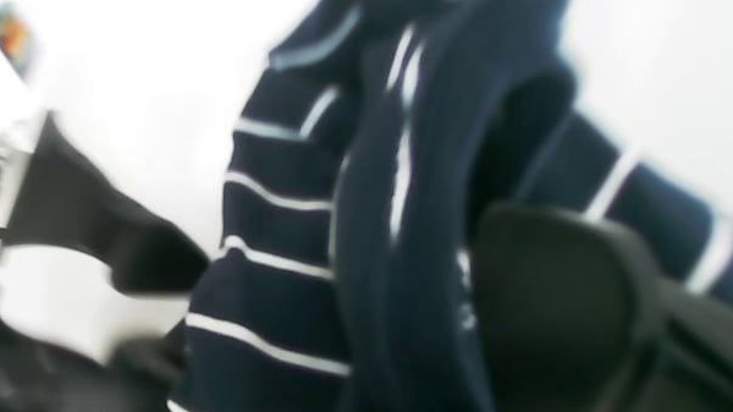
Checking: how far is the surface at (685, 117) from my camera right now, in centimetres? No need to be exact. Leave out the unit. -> 24
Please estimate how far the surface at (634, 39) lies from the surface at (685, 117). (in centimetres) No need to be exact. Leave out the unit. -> 3
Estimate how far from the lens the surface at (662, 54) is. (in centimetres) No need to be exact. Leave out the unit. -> 25
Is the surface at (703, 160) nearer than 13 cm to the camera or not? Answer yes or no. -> no
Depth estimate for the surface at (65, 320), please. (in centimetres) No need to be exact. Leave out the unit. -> 26
